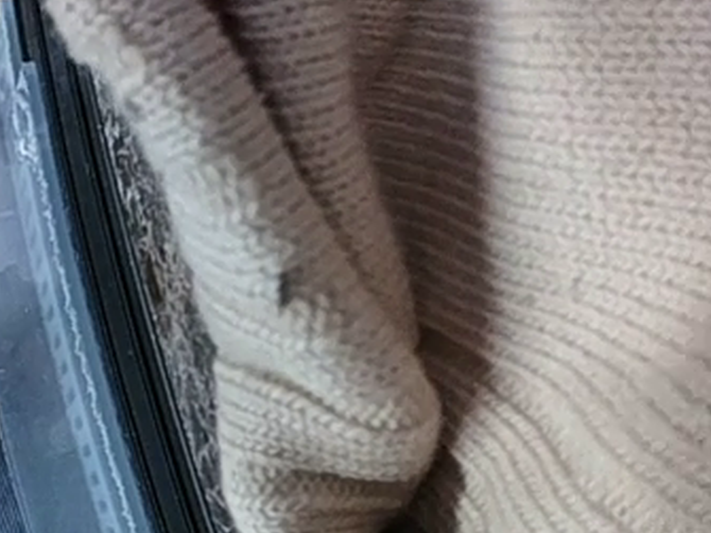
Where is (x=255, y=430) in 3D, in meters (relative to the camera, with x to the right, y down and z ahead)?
(-0.010, 0.016, 0.069)

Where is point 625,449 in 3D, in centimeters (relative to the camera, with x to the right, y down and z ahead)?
(2.3, 1.5, 5.8)

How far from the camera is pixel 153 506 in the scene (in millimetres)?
205

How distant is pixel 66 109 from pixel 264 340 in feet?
0.591

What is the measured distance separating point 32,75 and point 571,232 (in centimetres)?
23.9

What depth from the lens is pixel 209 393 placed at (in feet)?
0.492

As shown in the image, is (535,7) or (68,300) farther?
(68,300)

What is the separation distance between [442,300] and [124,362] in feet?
0.489

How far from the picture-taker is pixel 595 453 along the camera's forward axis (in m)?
0.060

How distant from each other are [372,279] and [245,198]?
0.015 metres

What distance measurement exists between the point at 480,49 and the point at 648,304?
28 millimetres

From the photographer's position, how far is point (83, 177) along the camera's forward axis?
0.207 meters

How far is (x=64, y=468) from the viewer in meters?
0.310

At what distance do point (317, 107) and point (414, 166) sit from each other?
0.046ft

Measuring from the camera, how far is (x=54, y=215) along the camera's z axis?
0.231 meters

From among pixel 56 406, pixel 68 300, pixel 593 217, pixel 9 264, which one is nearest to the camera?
pixel 593 217

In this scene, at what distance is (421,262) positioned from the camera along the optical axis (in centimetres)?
7.4

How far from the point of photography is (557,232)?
61 mm

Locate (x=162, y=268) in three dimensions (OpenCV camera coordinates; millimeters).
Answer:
(-44, 0, 161)

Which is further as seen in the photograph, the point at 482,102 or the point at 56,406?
the point at 56,406

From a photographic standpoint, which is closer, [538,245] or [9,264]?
[538,245]

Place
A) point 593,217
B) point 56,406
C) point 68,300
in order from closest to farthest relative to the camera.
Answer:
point 593,217 < point 68,300 < point 56,406

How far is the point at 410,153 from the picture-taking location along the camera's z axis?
73 mm
